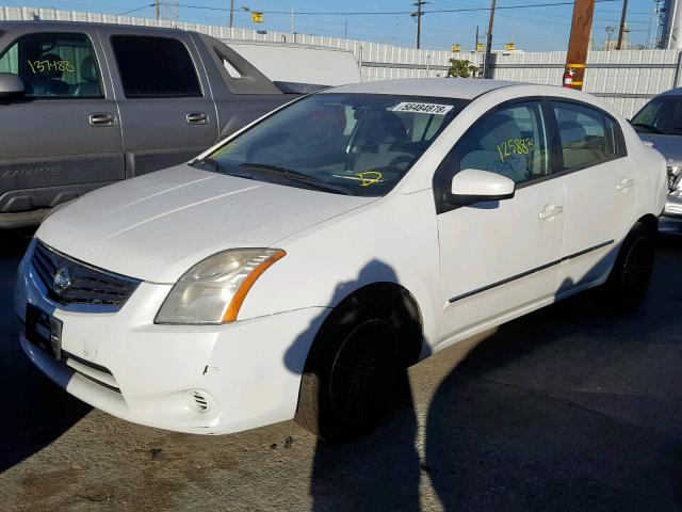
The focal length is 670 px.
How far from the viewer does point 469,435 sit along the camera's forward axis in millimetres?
3105

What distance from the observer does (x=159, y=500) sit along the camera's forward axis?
2.58m

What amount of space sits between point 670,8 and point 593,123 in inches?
909

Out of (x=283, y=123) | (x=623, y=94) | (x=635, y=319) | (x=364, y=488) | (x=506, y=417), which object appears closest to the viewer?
(x=364, y=488)

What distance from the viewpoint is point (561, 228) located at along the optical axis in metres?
3.78

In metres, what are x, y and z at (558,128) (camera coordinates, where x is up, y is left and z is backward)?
(0.75, -1.28, -3.96)

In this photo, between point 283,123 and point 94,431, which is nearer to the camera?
point 94,431

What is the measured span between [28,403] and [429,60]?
1992 cm

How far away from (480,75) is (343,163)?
21.8 meters

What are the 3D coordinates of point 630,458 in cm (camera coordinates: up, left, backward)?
(-89, -128, -298)

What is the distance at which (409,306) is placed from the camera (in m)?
3.00

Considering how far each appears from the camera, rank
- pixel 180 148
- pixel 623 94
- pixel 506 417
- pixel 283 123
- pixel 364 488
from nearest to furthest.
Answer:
1. pixel 364 488
2. pixel 506 417
3. pixel 283 123
4. pixel 180 148
5. pixel 623 94

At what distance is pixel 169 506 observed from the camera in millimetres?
2549

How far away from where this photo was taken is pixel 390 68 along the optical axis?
1898 cm

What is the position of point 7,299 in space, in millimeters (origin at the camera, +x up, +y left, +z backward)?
(-292, 2250, -4551)

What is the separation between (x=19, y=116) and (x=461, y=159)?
137 inches

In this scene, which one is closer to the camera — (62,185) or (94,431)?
(94,431)

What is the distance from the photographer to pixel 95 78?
5.52 meters

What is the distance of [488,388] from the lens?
359 cm

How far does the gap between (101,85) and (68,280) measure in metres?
3.26

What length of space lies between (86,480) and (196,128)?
382 cm

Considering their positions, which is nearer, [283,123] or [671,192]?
[283,123]

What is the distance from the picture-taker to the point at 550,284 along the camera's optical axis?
12.6ft
